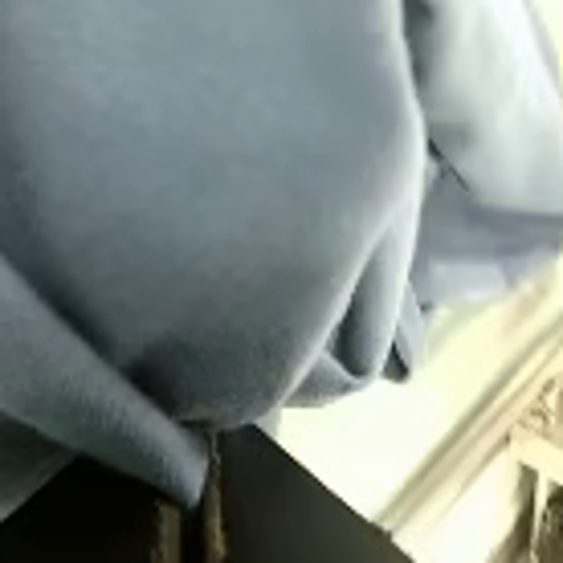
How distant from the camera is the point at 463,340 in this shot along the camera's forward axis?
45.4 centimetres

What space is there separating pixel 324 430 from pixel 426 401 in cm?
8.7

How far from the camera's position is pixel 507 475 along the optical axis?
1.764ft

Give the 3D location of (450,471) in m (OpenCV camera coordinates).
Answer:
(0.079, 0.089, 0.468)

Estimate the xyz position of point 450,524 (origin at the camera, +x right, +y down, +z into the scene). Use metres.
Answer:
(0.082, 0.118, 0.486)

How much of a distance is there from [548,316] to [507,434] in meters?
0.08

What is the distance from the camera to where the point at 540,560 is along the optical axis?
584 millimetres

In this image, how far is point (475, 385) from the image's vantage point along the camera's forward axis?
0.48 meters

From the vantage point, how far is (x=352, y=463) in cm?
38.7

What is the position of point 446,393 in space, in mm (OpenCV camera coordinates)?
(75, 51, 452)

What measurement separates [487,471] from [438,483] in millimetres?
56

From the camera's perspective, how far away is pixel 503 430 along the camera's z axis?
50.0 centimetres

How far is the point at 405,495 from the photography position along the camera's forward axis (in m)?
0.44

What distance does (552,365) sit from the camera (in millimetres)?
550

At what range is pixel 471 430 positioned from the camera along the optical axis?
19.16 inches
